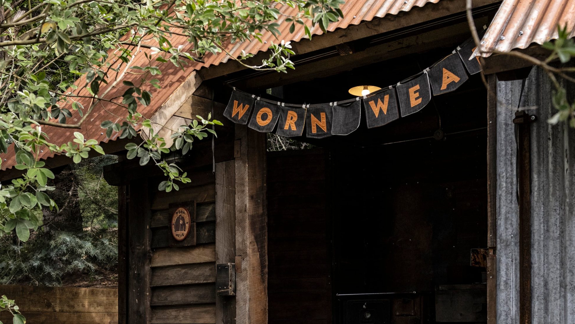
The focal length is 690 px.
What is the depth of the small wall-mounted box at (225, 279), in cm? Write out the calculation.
Edges: (225, 262), (225, 295)
Physical size: about 27.5 cm
Size in pixels = 295 - 262 = 33 px
Depth = focal length * physical size / size in pixels = 690 * 27.5 / 33 = 575.0 cm
